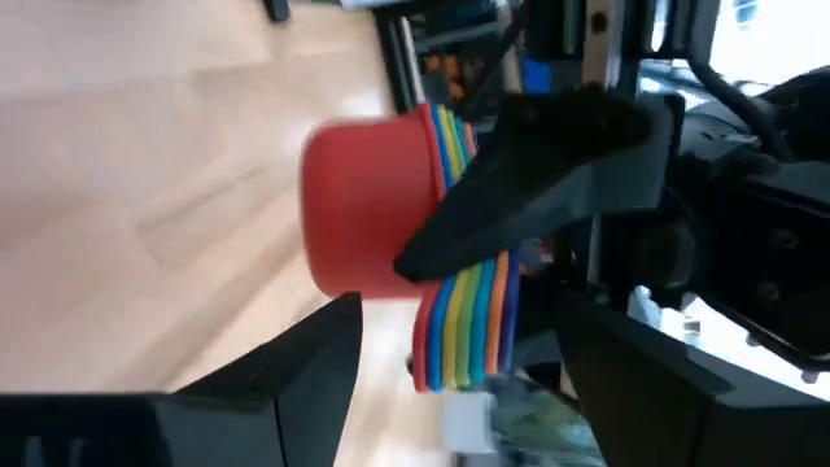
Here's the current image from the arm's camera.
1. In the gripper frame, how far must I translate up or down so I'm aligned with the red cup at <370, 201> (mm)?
It's 19 mm up.
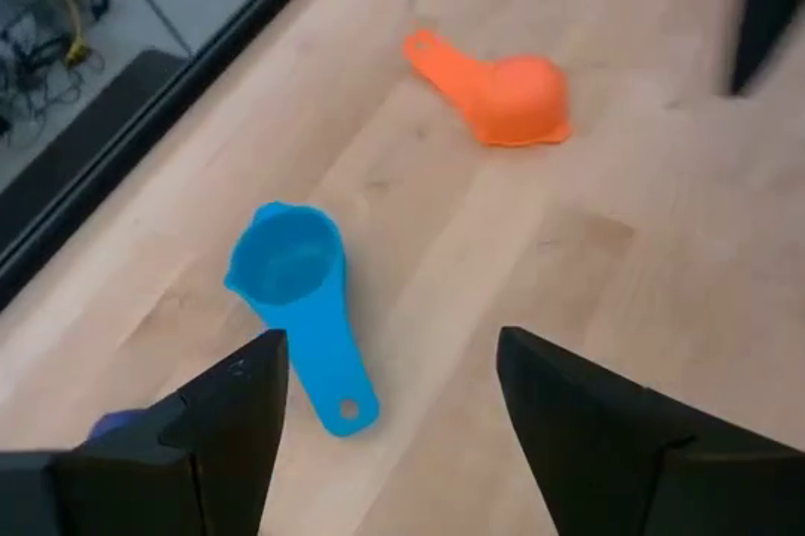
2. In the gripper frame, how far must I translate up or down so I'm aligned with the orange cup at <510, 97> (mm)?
It's 56 mm up.
